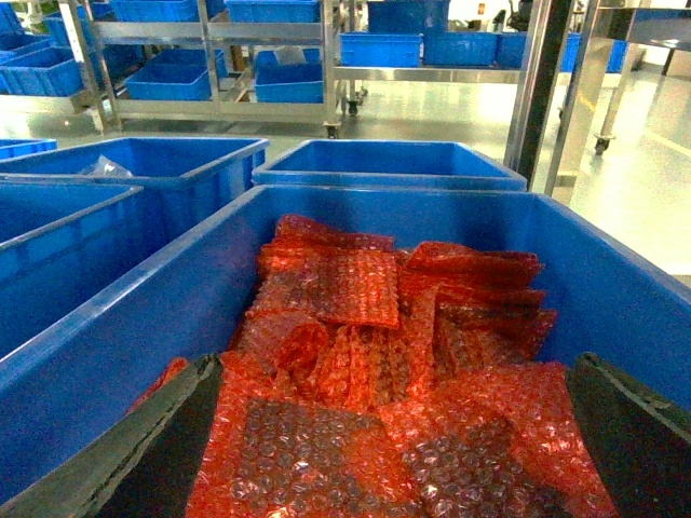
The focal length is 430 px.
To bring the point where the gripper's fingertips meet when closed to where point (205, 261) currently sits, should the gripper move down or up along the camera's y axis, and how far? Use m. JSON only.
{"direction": "up", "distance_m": 0.027}

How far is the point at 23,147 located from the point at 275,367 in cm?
95.8

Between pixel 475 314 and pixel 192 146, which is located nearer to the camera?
pixel 475 314

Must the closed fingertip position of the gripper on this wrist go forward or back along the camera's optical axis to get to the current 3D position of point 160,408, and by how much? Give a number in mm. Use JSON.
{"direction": "back", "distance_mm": 24}

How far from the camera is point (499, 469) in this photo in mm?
229

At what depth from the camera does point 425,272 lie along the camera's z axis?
1.478ft

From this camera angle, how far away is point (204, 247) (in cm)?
35.3

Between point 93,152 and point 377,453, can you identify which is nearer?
point 377,453

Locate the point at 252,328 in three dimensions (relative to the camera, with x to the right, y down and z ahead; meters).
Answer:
(-0.090, 0.055, 0.387)

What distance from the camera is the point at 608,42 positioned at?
26.92 inches

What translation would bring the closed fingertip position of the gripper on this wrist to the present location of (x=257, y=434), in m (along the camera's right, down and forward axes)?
(-0.060, 0.067, 0.130)

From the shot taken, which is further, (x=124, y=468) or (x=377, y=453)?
(x=377, y=453)

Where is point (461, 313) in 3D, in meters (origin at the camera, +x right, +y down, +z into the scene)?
(0.108, 0.046, 0.427)

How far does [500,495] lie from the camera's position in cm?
21.4

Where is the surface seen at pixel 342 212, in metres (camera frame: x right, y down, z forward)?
(-0.012, -0.068, 0.537)

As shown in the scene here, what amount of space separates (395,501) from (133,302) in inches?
7.27

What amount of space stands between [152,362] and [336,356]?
0.126 metres

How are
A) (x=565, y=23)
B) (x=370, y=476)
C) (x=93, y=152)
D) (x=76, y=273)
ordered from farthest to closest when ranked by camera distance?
(x=93, y=152) > (x=565, y=23) > (x=76, y=273) > (x=370, y=476)

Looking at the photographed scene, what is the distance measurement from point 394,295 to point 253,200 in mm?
193

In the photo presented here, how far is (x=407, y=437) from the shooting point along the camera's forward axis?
0.254 meters

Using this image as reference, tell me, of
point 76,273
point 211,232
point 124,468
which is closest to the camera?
point 124,468

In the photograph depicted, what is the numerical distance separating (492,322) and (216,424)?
284 mm

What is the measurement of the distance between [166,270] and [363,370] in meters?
0.156

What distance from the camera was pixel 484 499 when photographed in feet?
0.699

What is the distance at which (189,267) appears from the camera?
32.6 cm

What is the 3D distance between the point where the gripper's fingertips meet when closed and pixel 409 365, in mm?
240

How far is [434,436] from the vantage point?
0.251m
